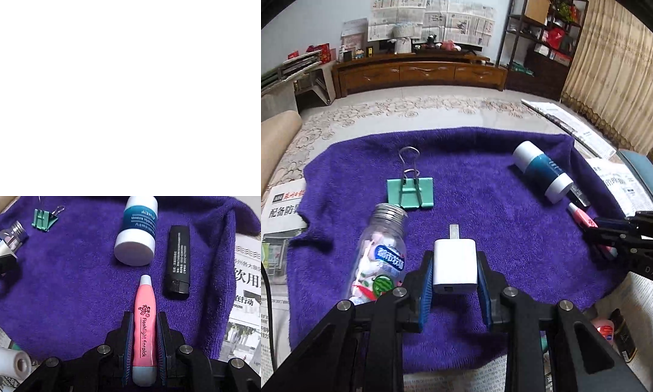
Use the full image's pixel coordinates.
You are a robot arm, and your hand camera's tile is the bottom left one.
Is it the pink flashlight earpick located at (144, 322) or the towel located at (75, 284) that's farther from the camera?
The towel
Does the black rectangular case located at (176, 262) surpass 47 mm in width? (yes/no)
No
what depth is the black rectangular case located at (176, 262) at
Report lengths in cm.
14.7 cm
